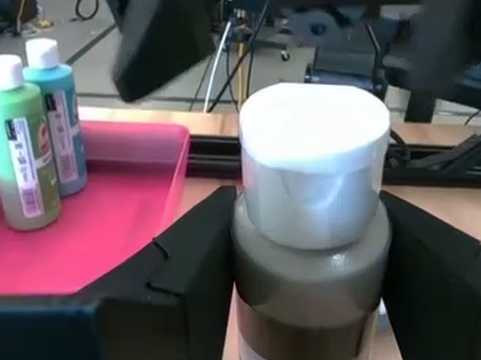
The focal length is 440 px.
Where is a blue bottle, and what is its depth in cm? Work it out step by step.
Position in the image: (54, 116)
Edges: (38, 39), (83, 187)
Apparent size = √((83 - 38)² + (187 - 39)²) = 155 px
Actual size ≈ 16.0 cm
Distance from the camera = focal length × actual size / apparent size = 440 × 16.0 / 155 = 45.4 cm
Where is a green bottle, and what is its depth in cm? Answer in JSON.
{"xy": [15, 151], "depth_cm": 37.4}
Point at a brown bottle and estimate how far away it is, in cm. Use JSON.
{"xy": [309, 219], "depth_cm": 7.3}
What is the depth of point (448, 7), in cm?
11.2
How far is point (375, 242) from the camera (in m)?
0.084
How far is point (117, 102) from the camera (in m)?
2.610
